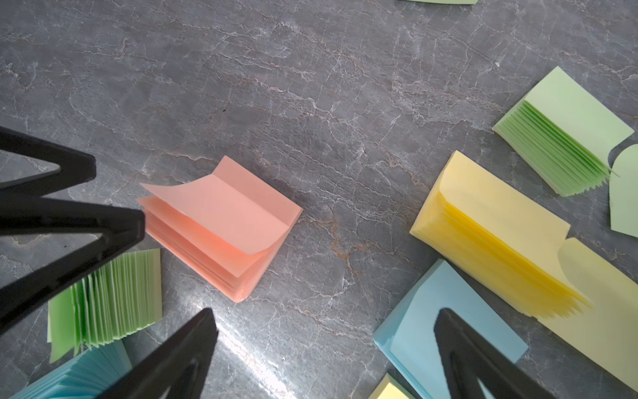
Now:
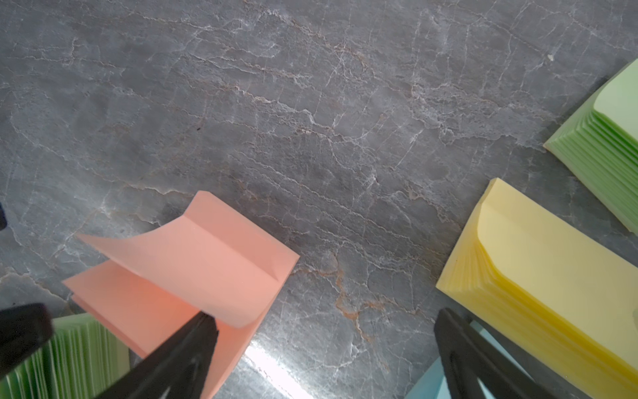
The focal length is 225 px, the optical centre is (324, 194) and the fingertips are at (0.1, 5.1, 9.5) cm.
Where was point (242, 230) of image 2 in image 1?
[258, 187]
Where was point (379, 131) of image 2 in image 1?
[367, 115]
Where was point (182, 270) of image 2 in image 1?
[213, 211]
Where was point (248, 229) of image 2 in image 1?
[263, 187]
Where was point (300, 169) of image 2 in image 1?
[305, 143]
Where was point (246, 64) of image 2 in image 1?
[264, 62]
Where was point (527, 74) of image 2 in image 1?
[480, 76]
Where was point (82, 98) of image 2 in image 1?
[129, 85]
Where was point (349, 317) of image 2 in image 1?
[341, 257]
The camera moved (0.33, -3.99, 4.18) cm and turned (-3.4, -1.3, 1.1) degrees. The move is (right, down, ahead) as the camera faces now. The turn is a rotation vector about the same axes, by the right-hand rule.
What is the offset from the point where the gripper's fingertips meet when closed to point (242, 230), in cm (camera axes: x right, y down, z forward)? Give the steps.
Same point in image 1: (258, 187)
Lens distortion: small
With the camera's turn undone = (258, 187) rotated by (3.4, 1.3, -1.1) degrees = (263, 175)
Parallax in y = 175 - 230 = -55 px
Pixels from centre = 175 - 194 = -19 px
Depth = (focal length * move down - pixels from centre * move ahead) / parallax = (225 * (-3.99) - (-19) * 4.18) / (-55) = (-897.75 - (-79.42)) / (-55) = -818.33 / (-55) = 14.9 cm
Right of the camera = (x - centre x) * depth / focal length = (242 - 324) * 14.9 / 225 = -5.4 cm
Down from the camera = (y - centre y) * depth / focal length = (230 - 194) * 14.9 / 225 = 2.4 cm
Offset = (right, down, depth) - fingertips = (-5.4, 2.4, 14.9) - (0.1, 5.1, 9.5) = (-5.5, -2.7, 5.4) cm
Would the fingertips close on that exact spot? no
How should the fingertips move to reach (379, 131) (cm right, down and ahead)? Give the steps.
Same point in image 1: (367, 115)
Lens distortion: small, but non-square pixels can throw off triangulation
Depth ≈ 16.9 cm
Right of the camera ≈ 4.1 cm
Down from the camera ≈ -4.3 cm
Offset = (right, down, depth) - fingertips = (4.1, -4.3, 16.9) - (0.1, 5.1, 9.5) = (4.0, -9.4, 7.4) cm
Would the fingertips close on that exact spot? no
